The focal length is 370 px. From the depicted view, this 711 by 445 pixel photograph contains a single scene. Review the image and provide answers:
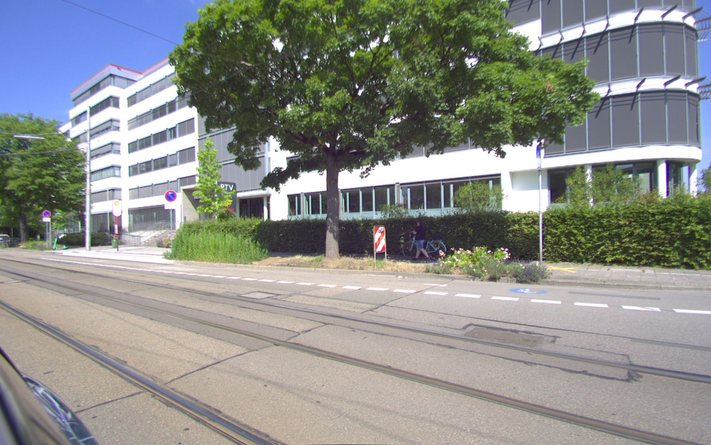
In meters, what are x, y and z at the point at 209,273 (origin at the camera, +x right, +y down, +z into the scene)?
(-4.72, 1.70, 12.44)

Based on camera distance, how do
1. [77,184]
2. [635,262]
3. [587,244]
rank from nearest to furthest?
[635,262]
[587,244]
[77,184]

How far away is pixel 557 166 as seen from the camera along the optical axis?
767 inches

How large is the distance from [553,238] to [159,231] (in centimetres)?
3550

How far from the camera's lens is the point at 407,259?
14.4 m

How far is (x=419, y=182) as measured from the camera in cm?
2377

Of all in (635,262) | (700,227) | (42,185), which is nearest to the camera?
(700,227)

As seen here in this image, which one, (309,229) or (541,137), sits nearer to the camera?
(541,137)

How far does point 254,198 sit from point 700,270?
3194cm

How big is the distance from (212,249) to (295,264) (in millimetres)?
5077

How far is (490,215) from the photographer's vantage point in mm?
13307

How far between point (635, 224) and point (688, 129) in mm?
10529

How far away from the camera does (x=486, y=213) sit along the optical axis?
526 inches

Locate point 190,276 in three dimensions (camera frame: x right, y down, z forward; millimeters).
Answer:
(-4957, 1672, 11499)

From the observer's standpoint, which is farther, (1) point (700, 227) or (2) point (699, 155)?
(2) point (699, 155)

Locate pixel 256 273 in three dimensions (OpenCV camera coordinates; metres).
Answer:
(-3.11, 1.68, 12.20)

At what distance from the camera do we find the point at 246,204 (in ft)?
122

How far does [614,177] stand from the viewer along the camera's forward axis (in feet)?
48.6

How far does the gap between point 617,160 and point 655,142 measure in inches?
59.9

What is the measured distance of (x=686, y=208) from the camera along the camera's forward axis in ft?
32.5

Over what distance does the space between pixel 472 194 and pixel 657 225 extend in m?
9.56

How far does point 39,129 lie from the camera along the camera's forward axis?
3602cm

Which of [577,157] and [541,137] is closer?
[541,137]
